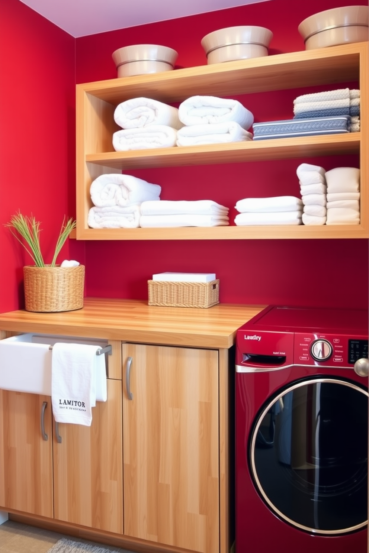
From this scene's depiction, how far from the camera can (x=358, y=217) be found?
1.91 m

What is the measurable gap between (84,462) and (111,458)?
5.0 inches

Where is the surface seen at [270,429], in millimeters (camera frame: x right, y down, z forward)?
(300, 533, 1693)

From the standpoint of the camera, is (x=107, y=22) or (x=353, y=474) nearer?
(x=353, y=474)

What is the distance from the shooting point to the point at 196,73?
6.87 ft

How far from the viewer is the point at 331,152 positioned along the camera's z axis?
2.12 meters

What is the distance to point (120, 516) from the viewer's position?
188 centimetres

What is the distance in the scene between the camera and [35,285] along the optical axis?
216cm

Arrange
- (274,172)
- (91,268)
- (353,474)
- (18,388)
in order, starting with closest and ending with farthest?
(353,474) < (18,388) < (274,172) < (91,268)

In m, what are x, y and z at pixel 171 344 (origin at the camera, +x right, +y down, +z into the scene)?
(-0.05, 0.25, 1.76)

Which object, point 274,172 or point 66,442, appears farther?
point 274,172

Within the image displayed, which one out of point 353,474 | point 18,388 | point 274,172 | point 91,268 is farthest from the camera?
point 91,268

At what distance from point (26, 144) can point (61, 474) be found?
1495mm

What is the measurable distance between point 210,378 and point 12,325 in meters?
0.87

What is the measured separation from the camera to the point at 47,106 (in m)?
2.45

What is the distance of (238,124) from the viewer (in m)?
2.14

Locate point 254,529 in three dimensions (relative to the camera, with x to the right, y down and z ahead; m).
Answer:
(0.25, 0.90, 1.73)

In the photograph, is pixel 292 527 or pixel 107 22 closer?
pixel 292 527

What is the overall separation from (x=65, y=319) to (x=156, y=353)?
0.48 meters

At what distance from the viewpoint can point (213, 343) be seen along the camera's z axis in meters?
1.68

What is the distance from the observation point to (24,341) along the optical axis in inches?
81.4

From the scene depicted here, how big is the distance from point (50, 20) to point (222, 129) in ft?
3.73

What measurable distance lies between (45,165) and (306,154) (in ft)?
4.19
